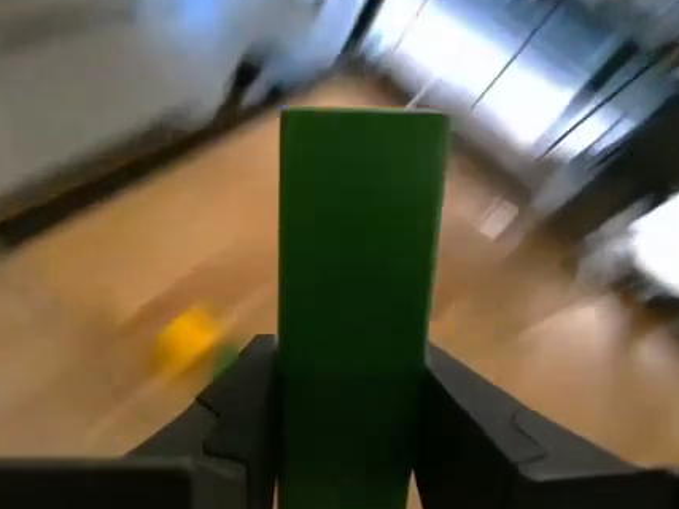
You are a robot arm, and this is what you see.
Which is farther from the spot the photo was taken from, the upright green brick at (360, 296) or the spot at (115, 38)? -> spot at (115, 38)
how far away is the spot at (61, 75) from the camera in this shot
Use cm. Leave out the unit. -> 168.1
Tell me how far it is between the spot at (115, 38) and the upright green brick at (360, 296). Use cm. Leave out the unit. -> 218.3
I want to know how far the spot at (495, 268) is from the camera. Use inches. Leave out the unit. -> 23.7
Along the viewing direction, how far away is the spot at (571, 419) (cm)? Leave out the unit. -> 51.8
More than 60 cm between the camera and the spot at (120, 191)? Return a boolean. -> false
